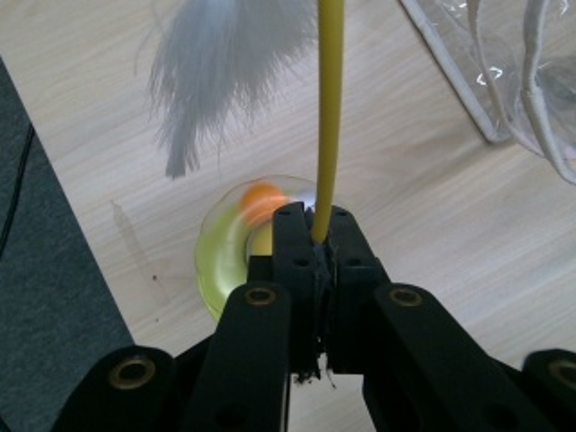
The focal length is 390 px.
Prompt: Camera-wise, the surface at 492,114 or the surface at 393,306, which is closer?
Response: Looks like the surface at 393,306.

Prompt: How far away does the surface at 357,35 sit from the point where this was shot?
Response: 32.1 cm or so.

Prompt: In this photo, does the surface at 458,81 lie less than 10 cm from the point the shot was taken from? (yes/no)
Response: no

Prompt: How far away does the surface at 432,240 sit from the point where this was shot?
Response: The camera is 31.1 cm from the surface at 432,240.

